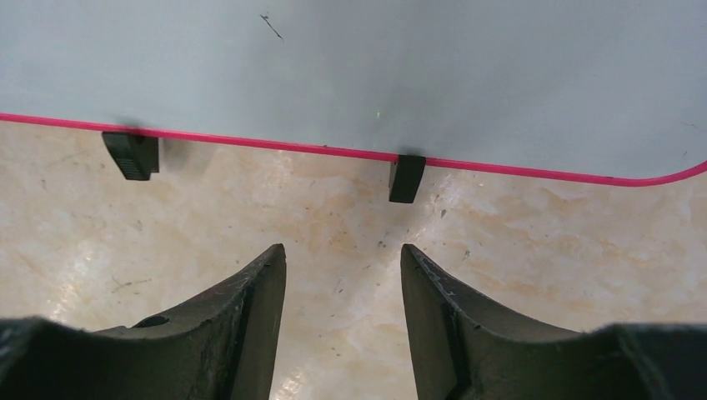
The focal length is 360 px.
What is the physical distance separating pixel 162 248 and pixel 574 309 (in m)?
0.264

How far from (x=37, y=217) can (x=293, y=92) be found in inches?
7.69

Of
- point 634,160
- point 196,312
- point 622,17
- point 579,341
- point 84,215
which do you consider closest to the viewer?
point 579,341

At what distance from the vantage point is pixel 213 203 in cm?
22.3

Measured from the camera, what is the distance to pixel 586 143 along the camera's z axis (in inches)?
7.65

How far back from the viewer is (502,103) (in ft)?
0.631

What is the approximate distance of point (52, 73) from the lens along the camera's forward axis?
0.665 feet

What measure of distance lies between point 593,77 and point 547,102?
0.082ft

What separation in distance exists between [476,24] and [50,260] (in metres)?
0.307

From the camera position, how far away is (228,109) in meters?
0.202

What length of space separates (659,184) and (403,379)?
0.634 ft

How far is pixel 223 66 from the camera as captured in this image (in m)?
0.192

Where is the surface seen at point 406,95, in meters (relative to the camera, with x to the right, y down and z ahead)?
(0.028, -0.058, 0.194)

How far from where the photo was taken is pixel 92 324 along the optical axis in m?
0.254

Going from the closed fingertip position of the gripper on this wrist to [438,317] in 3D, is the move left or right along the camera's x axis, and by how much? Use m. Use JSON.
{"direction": "right", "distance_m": 0.023}

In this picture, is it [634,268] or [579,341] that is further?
[634,268]

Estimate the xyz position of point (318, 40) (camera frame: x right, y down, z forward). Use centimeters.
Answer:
(-1.8, -8.1, 18.0)

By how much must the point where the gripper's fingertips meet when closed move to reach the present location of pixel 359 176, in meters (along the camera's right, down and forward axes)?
(0.007, -0.036, 0.062)

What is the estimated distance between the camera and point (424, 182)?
0.209 meters

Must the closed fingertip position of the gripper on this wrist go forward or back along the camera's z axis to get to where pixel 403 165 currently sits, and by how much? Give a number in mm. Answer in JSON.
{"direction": "forward", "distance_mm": 36}

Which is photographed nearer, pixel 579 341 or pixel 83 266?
pixel 579 341

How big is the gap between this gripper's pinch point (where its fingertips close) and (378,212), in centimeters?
7.1

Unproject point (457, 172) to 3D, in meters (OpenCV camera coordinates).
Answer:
(0.059, -0.017, 0.206)

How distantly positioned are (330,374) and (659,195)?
0.229 metres

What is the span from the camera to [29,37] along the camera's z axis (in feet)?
0.638

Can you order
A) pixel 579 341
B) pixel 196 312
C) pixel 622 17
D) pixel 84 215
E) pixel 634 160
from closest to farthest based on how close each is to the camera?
1. pixel 579 341
2. pixel 196 312
3. pixel 622 17
4. pixel 634 160
5. pixel 84 215

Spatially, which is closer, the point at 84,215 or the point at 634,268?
the point at 634,268
